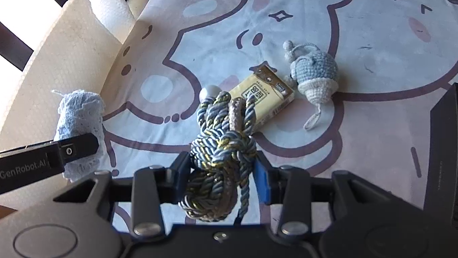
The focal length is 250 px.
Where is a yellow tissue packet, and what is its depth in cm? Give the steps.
Location: (264, 98)
Edges: (247, 77), (277, 113)
Size in the image = √((277 − 247)² + (113 − 77)²) = 47 px
Actual size ≈ 5.7 cm
Depth = focal length × actual size / size in the image = 250 × 5.7 / 47 = 30.3 cm
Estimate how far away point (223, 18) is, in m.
0.41
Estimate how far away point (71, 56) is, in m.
0.36
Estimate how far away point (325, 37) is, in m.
0.33
